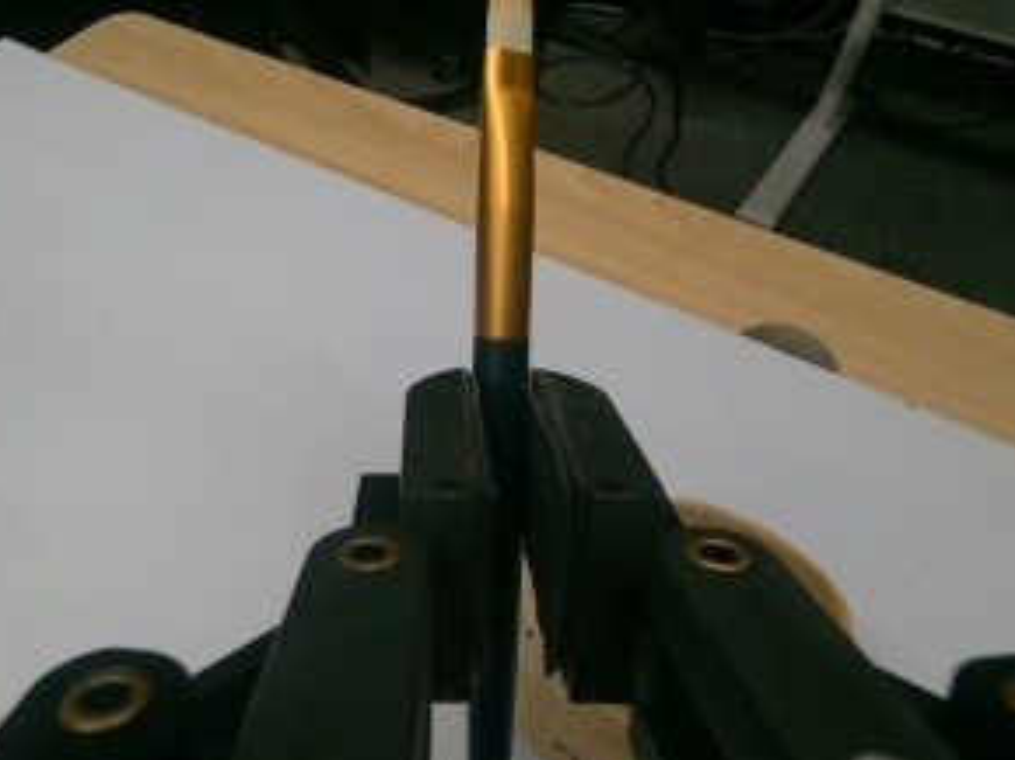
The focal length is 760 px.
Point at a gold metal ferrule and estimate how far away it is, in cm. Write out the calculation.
Position in the image: (505, 190)
Opposite edges: (505, 50), (505, 337)
Span in the image = 337 - 50 = 287 px
Physical span ≈ 3.1 cm
Depth = focal length * physical span / span in the image = 760 * 3.1 / 287 = 8.2 cm
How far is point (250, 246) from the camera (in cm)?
39.5
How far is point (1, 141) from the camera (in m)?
0.458
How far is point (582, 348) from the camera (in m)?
0.347
